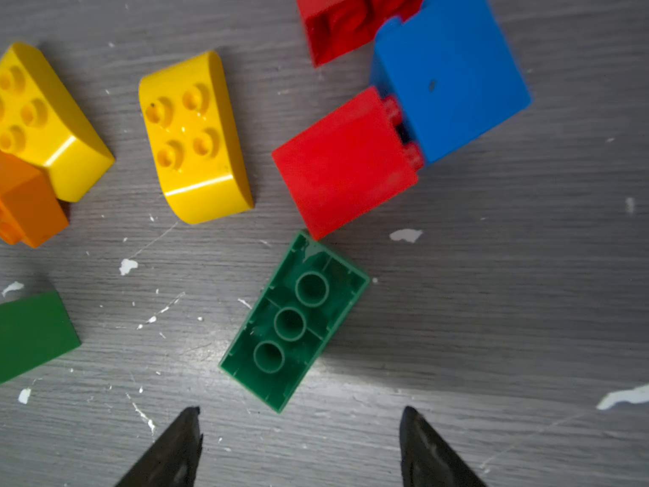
Ignoring sideways offset, the blue brick at 444,64 is ahead of the fingertips along the tool axis by 3.6 cm.
Ignoring sideways offset, the green brick at 317,284 is ahead of the fingertips along the tool axis by 3.4 cm.
The planar move that aligns the end effector with the green brick at 317,284 is 0.4 cm to the right and 2.9 cm up.
Compared with the fingertips, the blue brick at 444,64 sits off to the side by 4.0 cm to the right.
In the eye-in-hand camera, the up/down gap between the gripper's aim and the blue brick at 444,64 is 9.8 cm up.
